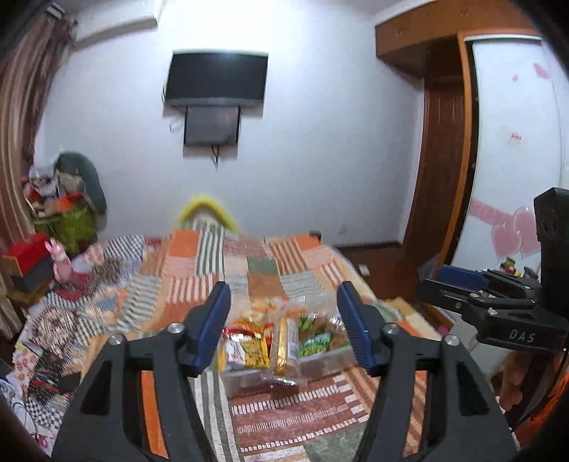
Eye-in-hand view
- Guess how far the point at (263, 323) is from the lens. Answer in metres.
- approx. 0.338 metres
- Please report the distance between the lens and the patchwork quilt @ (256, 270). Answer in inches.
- approx. 29.6 inches
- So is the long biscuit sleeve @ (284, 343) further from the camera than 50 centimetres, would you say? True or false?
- false
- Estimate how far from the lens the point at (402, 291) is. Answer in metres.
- approx. 1.572 metres
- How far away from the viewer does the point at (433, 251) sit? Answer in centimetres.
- approx. 180.6 centimetres
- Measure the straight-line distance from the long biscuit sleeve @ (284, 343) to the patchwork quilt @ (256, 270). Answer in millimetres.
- approx. 482 millimetres
